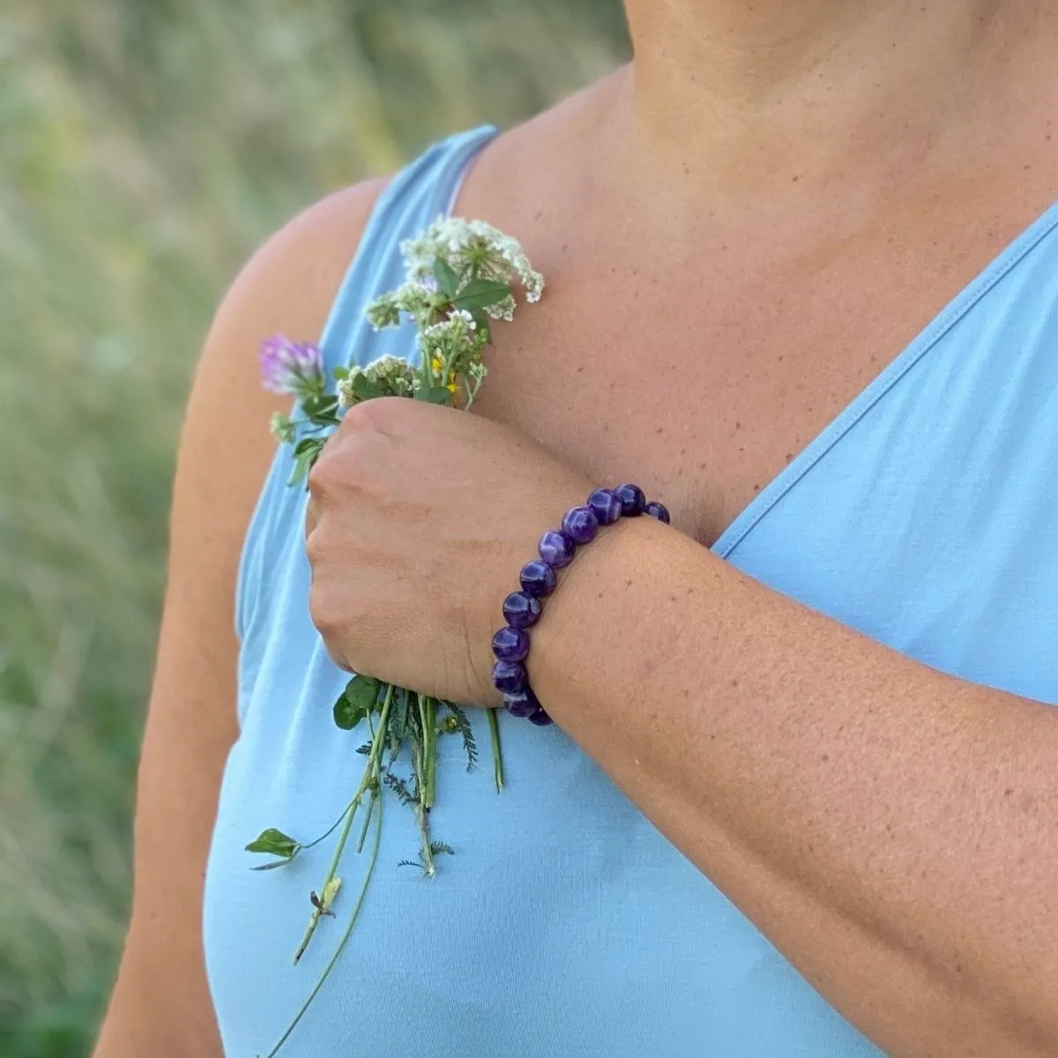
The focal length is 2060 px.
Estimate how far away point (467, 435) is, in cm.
61.3
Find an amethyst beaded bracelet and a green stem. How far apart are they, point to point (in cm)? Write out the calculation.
Amethyst beaded bracelet: pixel (545, 584), depth ≈ 57.3 cm
Green stem: pixel (349, 819), depth ≈ 61.3 cm
Difference across the image ≈ 9.2 cm
Depth difference = 61.3 - 57.3 = 4.0 cm
Total distance = √(difference across the image² + depth difference²) = √(9.2² + 4.0²) = 10.0 cm
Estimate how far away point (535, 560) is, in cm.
57.8
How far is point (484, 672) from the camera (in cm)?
59.3
